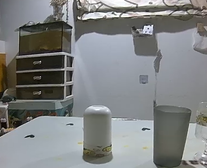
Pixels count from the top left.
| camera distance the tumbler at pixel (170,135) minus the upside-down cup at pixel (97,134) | -63 millimetres. |
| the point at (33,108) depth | 1145 millimetres. |
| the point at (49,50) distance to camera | 1240 millimetres. |
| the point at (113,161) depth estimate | 401 millimetres. |
